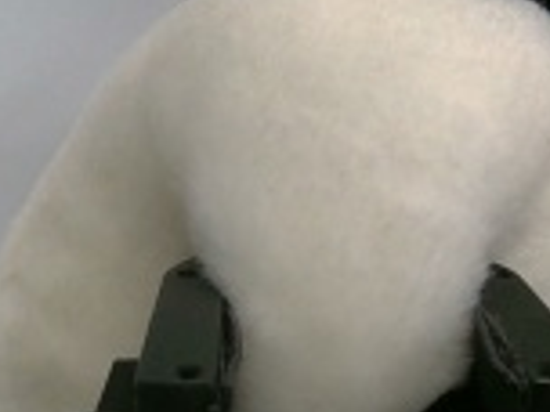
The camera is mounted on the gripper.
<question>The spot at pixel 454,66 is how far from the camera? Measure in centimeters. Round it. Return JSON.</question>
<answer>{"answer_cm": 10}</answer>
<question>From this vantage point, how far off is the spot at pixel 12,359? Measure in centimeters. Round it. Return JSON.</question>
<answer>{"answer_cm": 13}</answer>
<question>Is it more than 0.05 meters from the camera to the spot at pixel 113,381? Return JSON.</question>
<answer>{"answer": true}</answer>
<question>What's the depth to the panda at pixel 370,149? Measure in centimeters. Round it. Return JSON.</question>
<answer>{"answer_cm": 9}</answer>
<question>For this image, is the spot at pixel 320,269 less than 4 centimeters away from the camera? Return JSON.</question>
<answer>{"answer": false}</answer>
